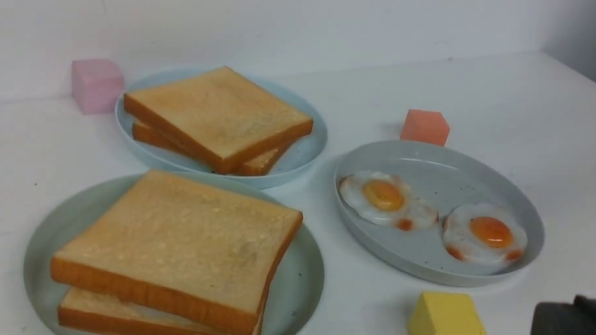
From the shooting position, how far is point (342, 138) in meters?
0.626

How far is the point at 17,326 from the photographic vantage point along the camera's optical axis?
354 mm

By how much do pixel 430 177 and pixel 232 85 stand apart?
21.7 cm

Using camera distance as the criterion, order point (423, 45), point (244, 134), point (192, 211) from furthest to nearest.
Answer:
point (423, 45)
point (244, 134)
point (192, 211)

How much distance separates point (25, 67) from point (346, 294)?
349 mm

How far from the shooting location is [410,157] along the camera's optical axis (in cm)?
59.1

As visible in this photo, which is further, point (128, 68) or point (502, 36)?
point (502, 36)

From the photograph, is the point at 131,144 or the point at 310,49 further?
the point at 310,49

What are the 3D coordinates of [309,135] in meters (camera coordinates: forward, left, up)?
(0.591, -0.012, 0.032)

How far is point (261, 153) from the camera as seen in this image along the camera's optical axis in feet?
1.740

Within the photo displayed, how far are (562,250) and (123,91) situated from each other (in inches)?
17.32

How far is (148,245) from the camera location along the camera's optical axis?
36.1 centimetres

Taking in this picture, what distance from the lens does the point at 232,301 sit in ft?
1.110

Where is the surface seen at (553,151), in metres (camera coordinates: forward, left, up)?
(0.724, -0.321, 0.021)

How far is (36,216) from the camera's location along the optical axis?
0.433m

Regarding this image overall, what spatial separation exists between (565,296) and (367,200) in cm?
18.6

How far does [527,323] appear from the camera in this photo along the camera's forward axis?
1.465 feet

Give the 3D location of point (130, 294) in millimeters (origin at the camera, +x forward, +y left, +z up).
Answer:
(341, 95, -72)

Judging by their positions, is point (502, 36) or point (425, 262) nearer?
point (425, 262)

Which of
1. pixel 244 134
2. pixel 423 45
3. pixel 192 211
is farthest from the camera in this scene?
pixel 423 45

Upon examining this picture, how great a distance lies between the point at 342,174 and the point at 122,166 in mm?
191

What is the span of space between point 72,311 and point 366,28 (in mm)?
497

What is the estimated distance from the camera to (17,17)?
20.34 inches
